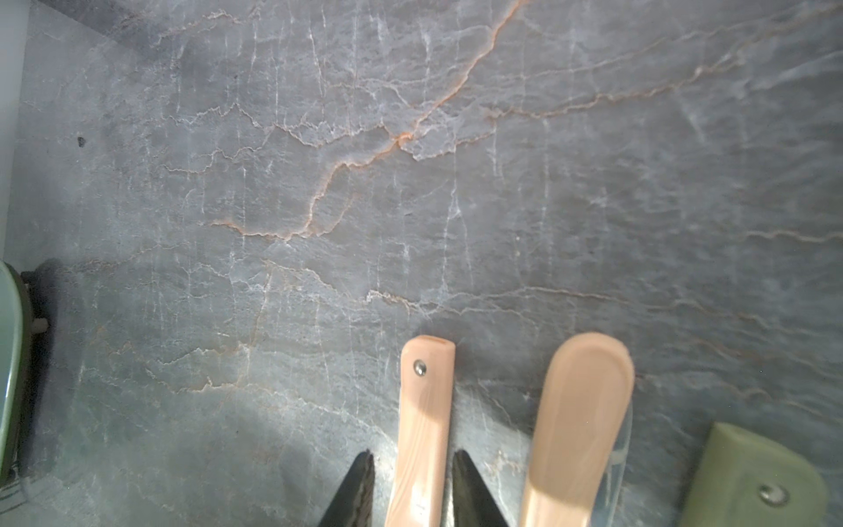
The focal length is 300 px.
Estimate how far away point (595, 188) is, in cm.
10.0
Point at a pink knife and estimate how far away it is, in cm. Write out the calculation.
Position in the image: (427, 410)
Endpoints: (398, 430), (448, 435)
Apparent size = √((448 − 398)² + (435 − 430)²) = 50 px
True size ≈ 2.0 cm
Distance from the camera = focal length × true size ÷ apparent size = 300 × 2.0 ÷ 50 = 12.0 cm
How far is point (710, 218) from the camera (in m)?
0.087
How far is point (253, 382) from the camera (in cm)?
16.8
